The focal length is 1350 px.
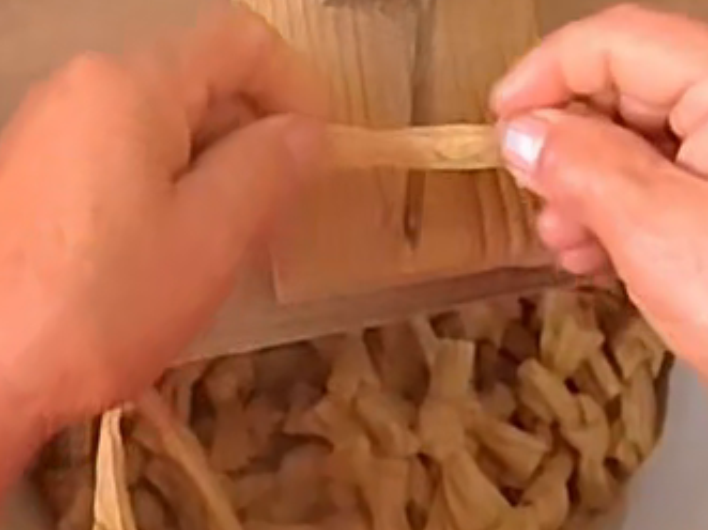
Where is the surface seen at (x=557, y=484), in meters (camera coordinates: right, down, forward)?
(0.081, 0.087, 0.538)

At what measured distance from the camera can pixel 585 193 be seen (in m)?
0.33

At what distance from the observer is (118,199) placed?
0.936 feet

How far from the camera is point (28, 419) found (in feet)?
0.93

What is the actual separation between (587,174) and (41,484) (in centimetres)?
27.9

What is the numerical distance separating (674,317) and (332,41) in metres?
0.14

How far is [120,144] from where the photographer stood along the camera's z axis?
29.0cm

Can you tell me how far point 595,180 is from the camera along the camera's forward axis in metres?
0.33

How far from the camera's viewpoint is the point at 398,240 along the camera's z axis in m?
0.39

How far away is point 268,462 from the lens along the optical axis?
53.4cm

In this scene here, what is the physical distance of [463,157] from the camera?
35.1 centimetres

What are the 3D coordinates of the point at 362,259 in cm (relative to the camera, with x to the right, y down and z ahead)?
(0.2, -0.2, 39.4)

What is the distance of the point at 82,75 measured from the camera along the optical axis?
29.9 centimetres

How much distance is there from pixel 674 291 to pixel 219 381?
0.26 m

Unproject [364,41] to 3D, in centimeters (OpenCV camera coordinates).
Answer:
(0.3, -6.6, 40.0)
